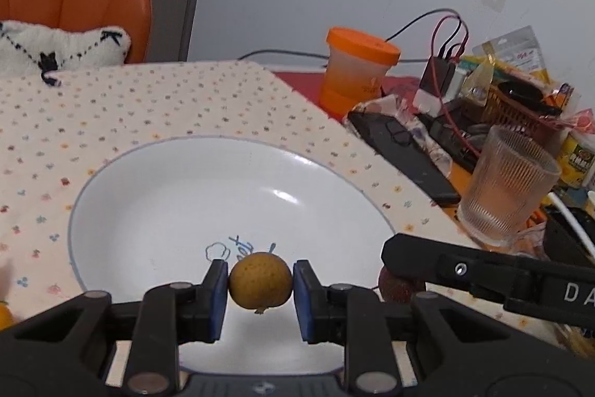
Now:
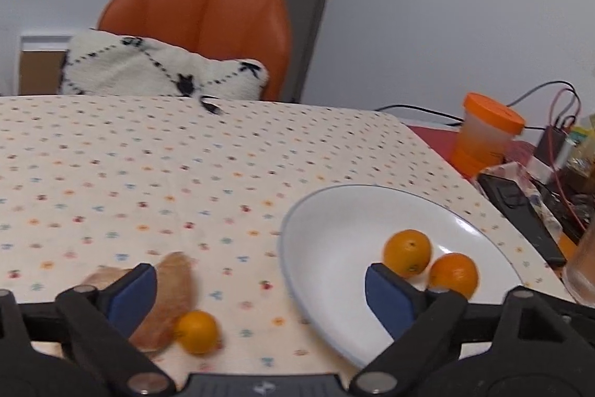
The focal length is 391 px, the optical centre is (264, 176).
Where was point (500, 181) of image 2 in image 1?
[377, 117]
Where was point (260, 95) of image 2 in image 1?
[123, 62]
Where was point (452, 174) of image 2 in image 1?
[318, 115]
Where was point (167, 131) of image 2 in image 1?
[1, 112]
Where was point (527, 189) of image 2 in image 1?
[409, 123]
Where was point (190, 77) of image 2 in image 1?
[52, 55]
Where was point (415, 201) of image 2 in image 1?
[254, 147]
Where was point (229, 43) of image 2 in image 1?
[91, 14]
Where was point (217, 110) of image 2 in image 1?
[57, 83]
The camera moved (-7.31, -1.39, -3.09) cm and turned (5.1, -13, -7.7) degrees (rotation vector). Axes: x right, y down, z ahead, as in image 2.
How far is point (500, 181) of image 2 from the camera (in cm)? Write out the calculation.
In image 1: (377, 117)
Lens distortion: too large to triangulate
Depth ≈ 45.8 cm
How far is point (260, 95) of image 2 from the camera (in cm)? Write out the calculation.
In image 1: (123, 62)
Lens distortion: too large to triangulate
Depth ≈ 84.4 cm
